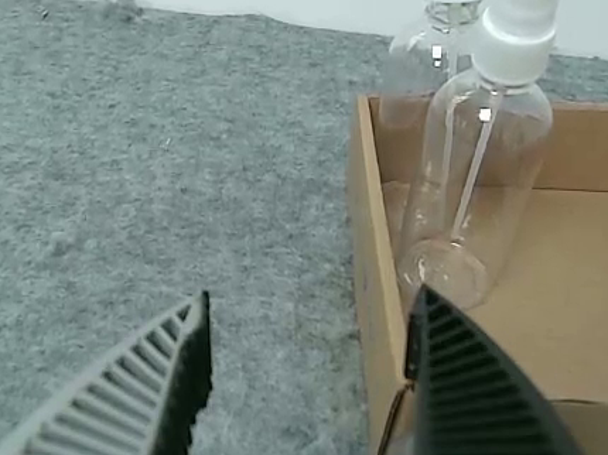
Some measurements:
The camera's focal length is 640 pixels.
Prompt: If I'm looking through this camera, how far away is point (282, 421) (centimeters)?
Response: approximately 25.5 cm

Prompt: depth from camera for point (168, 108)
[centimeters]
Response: approximately 39.3 cm

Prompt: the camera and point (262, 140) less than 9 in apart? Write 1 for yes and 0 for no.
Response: 0

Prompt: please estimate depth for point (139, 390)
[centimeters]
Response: approximately 9.6 cm

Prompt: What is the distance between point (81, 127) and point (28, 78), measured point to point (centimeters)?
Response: approximately 6.6 cm

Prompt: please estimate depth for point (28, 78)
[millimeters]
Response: approximately 404 mm

